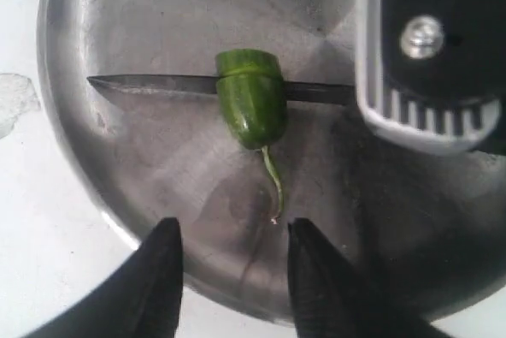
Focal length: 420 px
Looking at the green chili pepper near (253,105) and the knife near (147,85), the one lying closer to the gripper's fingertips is the green chili pepper.
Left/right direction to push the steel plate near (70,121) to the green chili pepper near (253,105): right.
